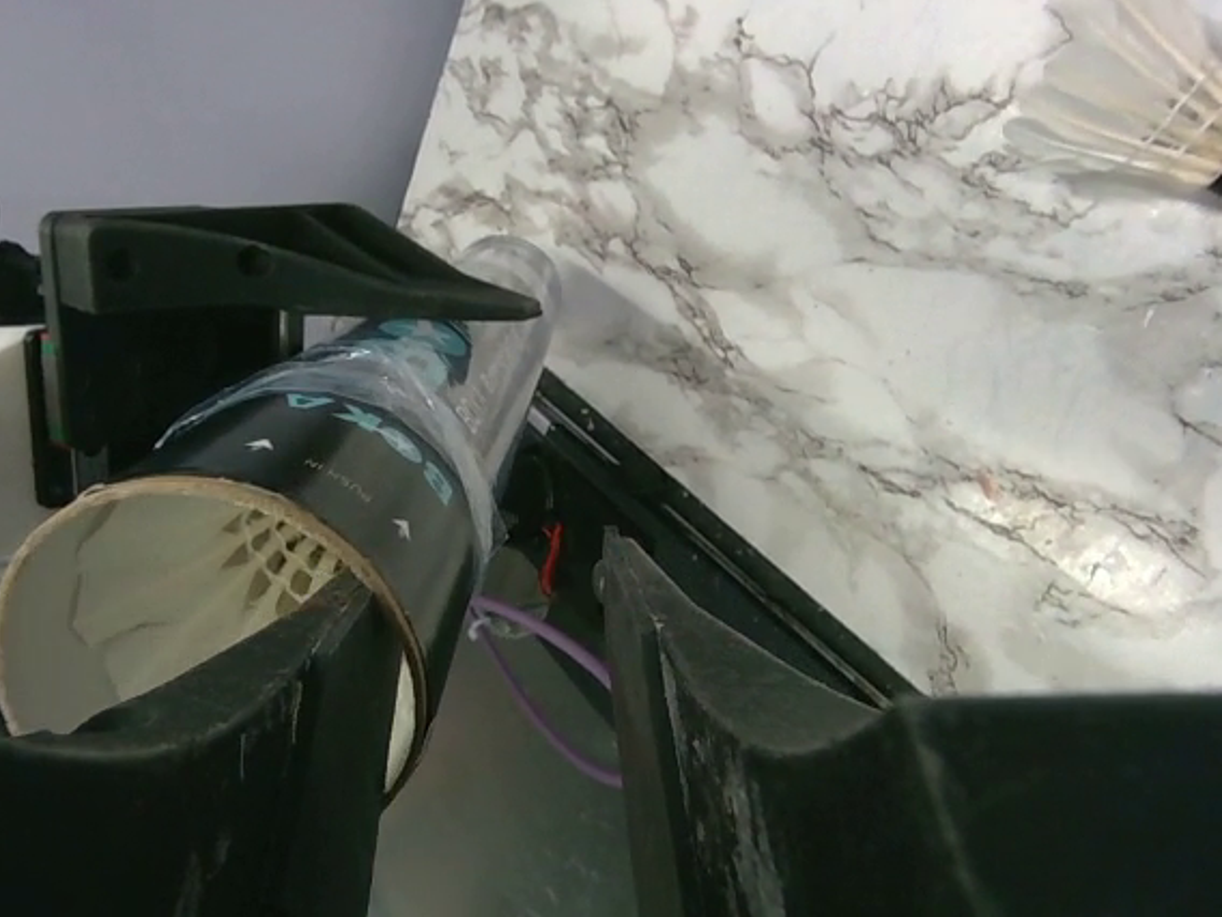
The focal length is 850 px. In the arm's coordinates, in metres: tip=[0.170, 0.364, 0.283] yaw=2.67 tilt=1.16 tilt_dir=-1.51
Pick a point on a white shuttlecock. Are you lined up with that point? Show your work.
White shuttlecock: pixel (1124, 100)
Where the gripper would land, going straight down: (504, 555)
Error right in the image ≈ 0.034 m
Error up in the image ≈ 0.145 m
Image right, in the arm's axes = (cos(yaw), sin(yaw)) = (cos(2.67), sin(2.67)) = (-0.891, 0.454)
Image up, in the arm's axes = (-sin(yaw), cos(yaw)) = (-0.454, -0.891)
Move = error right * image right + error up * image up = 0.034 * (-0.891, 0.454) + 0.145 * (-0.454, -0.891) = (-0.096, -0.114) m
Goal = tip + move = (0.170, 0.364) + (-0.096, -0.114) = (0.074, 0.250) m
Length of the move = sqrt((-0.096)^2 + (-0.114)^2) = 0.149 m
Lined up (within 0.02 m)? 0.149 >= 0.02, so no
